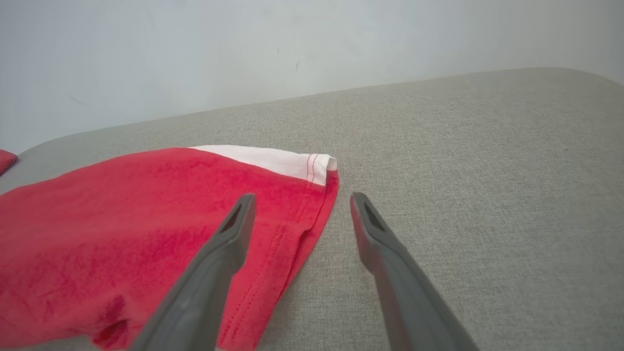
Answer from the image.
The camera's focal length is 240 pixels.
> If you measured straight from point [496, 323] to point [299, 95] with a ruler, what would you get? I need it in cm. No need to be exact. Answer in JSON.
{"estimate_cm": 49}
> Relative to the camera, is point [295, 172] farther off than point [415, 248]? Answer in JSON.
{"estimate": true}
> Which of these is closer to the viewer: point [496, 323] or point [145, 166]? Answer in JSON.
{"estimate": "point [496, 323]"}
